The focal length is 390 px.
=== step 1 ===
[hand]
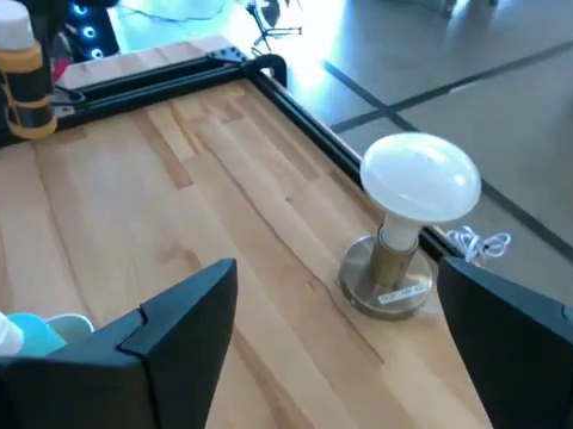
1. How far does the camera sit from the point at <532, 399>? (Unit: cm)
Roughly 6.9 centimeters.
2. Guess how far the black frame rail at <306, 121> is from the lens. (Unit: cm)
Roughly 59.7 centimeters.
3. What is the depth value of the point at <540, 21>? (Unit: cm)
Roughly 290.5 centimeters.
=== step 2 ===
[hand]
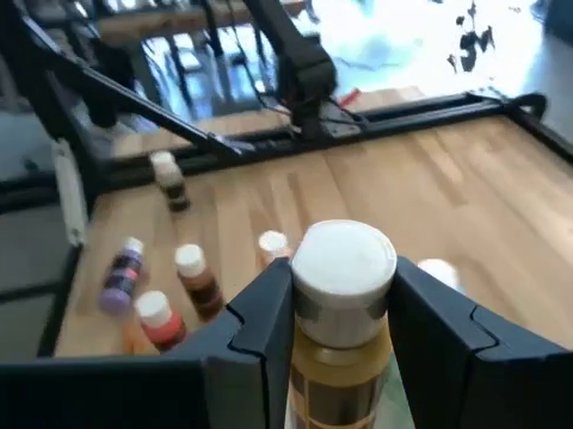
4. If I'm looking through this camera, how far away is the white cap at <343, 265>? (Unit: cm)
Roughly 9.2 centimeters.
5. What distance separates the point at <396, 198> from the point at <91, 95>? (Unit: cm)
Roughly 45.3 centimeters.
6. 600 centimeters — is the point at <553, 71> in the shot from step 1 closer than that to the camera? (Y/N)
Y.
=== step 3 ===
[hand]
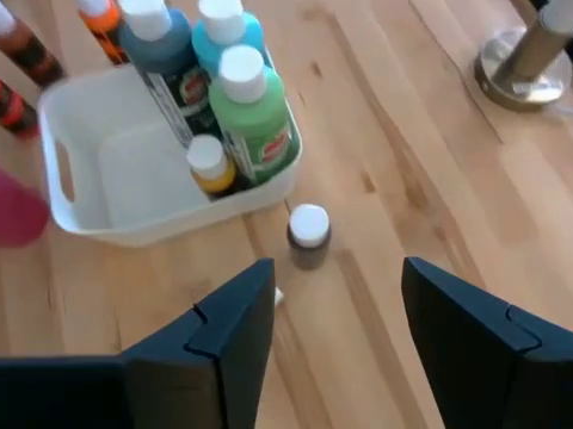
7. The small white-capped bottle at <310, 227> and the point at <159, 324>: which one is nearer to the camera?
The small white-capped bottle at <310, 227>.
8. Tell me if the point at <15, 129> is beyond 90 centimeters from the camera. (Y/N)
N.
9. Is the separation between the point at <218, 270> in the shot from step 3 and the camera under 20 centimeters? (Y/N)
N.
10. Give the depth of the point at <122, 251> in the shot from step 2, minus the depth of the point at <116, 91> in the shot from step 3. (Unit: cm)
14.7 centimeters.
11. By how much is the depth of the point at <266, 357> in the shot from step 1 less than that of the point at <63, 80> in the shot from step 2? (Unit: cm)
16.2 centimeters.
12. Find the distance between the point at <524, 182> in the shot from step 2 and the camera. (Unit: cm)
Roughly 54.7 centimeters.
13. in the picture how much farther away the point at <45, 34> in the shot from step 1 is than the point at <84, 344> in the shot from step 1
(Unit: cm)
Roughly 23.9 centimeters.
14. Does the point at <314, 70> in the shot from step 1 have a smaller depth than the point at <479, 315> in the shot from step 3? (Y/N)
N.
